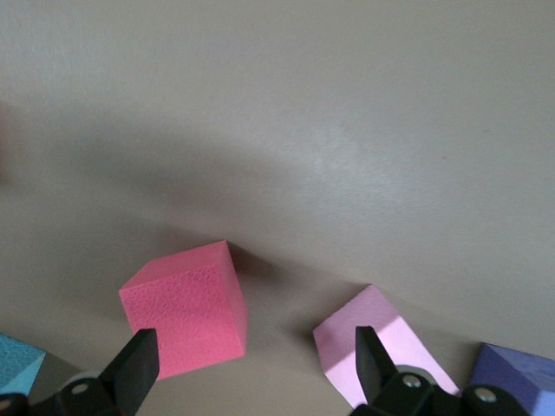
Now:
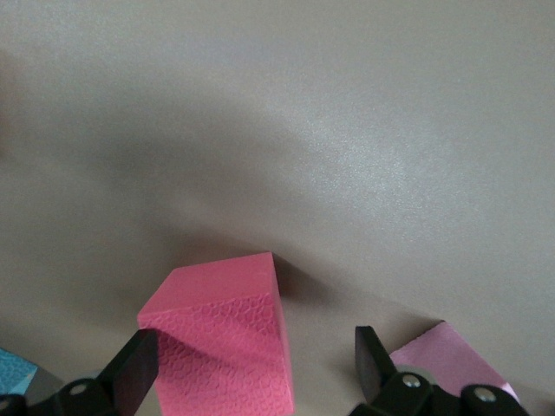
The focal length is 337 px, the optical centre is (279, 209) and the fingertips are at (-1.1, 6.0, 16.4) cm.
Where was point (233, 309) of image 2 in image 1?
[190, 279]
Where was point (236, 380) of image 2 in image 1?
[196, 332]
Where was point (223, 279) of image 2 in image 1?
[186, 262]
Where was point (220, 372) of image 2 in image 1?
[184, 327]
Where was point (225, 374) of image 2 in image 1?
[188, 329]
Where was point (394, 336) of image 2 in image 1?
[332, 300]
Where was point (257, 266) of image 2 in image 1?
[212, 250]
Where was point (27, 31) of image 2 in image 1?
[22, 86]
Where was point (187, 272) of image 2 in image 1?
[160, 261]
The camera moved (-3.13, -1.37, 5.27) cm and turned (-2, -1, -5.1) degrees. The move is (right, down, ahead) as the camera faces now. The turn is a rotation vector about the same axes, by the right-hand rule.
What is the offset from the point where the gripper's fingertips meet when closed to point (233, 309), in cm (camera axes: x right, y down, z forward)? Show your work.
Match in image 1: (190, 279)
Lens distortion: small
Corrected for the turn = (190, 279) rotated by (2, 1, 5.1) degrees = (192, 259)
Disparity in y = 259 - 309 = -50 px
Pixels from centre = 259 - 209 = 50 px
Depth = (focal length · move down - pixels from centre · move ahead) / disparity = (337 · (-1.37) - 50 · 5.27) / (-50) = (-461.69 - 263.5) / (-50) = -725.19 / (-50) = 14.5 cm
Right of the camera = (x - centre x) · depth / focal length = (233 - 279) · 14.5 / 337 = -2.0 cm
Down from the camera = (y - centre y) · depth / focal length = (309 - 209) · 14.5 / 337 = 4.3 cm
From the fingertips = (right, down, depth) - fingertips = (-2.0, 4.3, 14.5) - (-1.1, 6.0, 16.4) = (-0.9, -1.7, -1.9) cm
If I closed now, would that point be between the fingertips? no
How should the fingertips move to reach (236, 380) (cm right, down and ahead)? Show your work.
Match in image 1: (196, 332)
Lens distortion: small
Corrected for the turn = (196, 332) rotated by (2, 1, 5.1) degrees = (193, 311)
Disparity in y = 311 - 380 = -69 px
Pixels from centre = 311 - 209 = 102 px
Depth = (focal length · move down - pixels from centre · move ahead) / disparity = (337 · (-1.37) - 102 · 5.27) / (-69) = (-461.69 - 537.54) / (-69) = -999.23 / (-69) = 14.5 cm
Right of the camera = (x - centre x) · depth / focal length = (236 - 279) · 14.5 / 337 = -1.9 cm
Down from the camera = (y - centre y) · depth / focal length = (380 - 209) · 14.5 / 337 = 7.4 cm
From the fingertips = (right, down, depth) - fingertips = (-1.9, 7.4, 14.5) - (-1.1, 6.0, 16.4) = (-0.8, 1.4, -1.9) cm
If I closed now, would that point be between the fingertips? maybe
